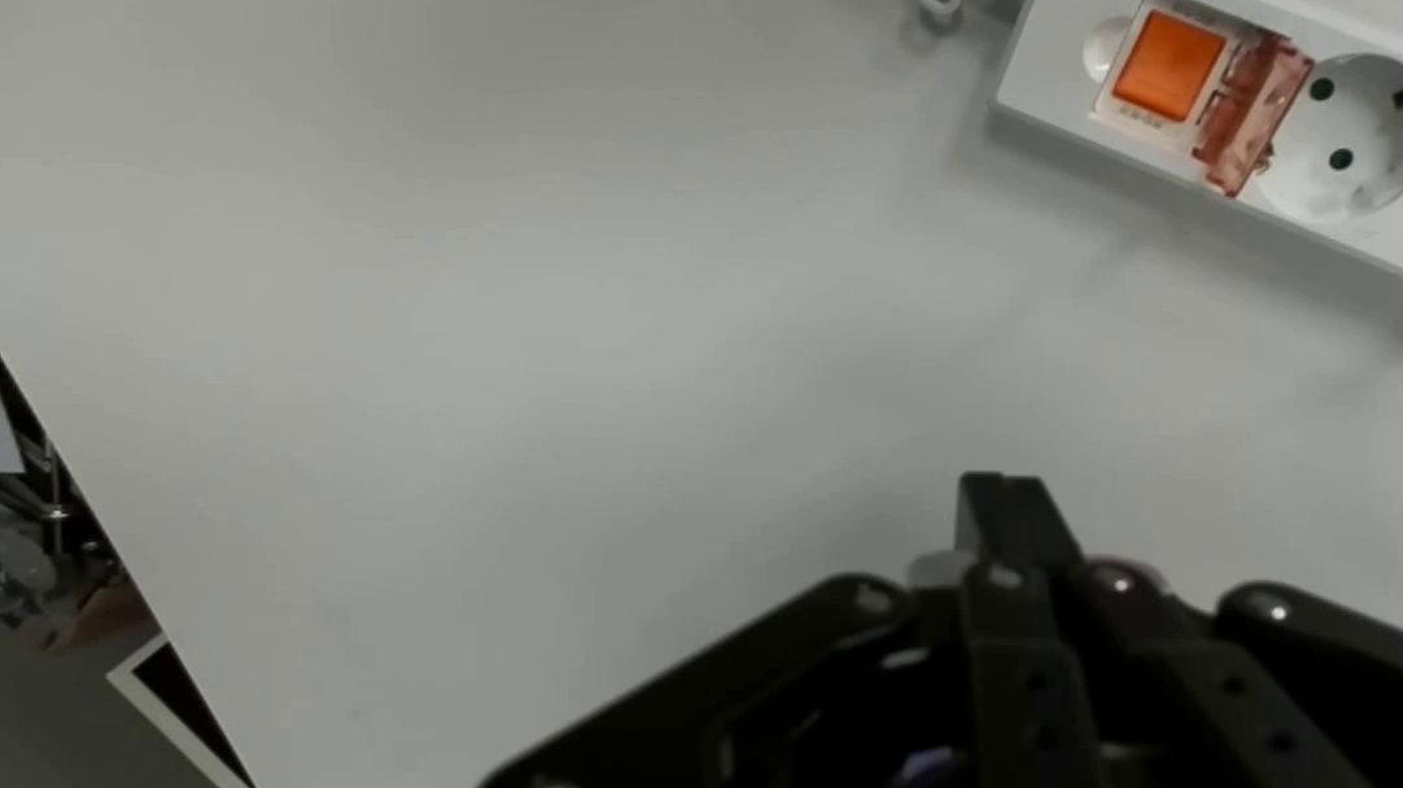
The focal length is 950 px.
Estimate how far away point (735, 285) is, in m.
0.346
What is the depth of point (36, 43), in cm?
38.5
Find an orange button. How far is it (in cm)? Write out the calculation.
Position in the image: (1178, 48)
Edge pixels: (1132, 49), (1205, 84)
Size in pixels = √((1205 - 1132)² + (84 - 49)²) = 81 px
Actual size ≈ 2.1 cm
Depth = focal length × actual size / size in pixels = 950 × 2.1 / 81 = 24.6 cm
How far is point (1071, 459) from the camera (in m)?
0.341
